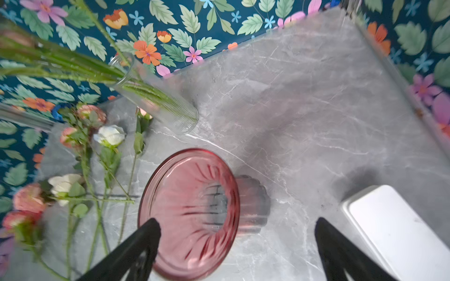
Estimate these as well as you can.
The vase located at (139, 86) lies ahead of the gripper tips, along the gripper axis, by 0.24 meters.
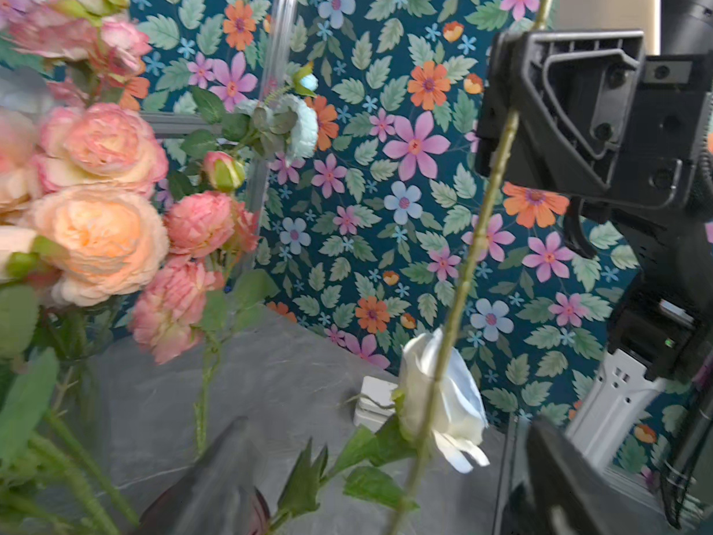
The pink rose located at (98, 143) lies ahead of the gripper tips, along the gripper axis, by 0.20 meters.
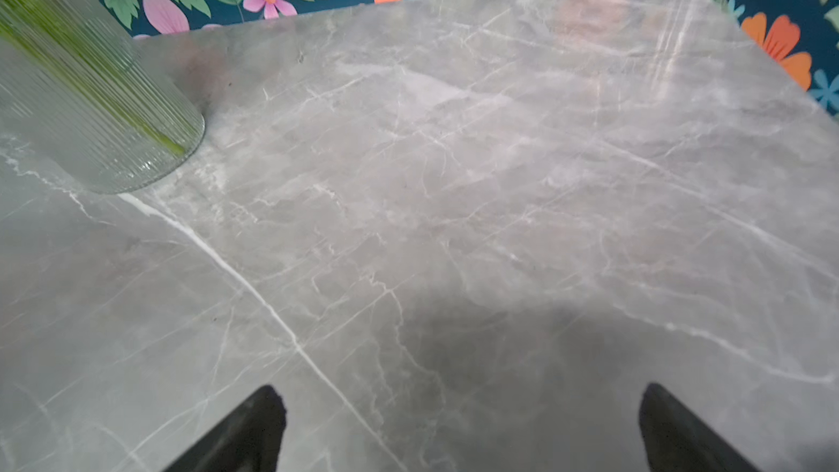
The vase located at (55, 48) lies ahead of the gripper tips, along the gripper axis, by 0.15 meters.
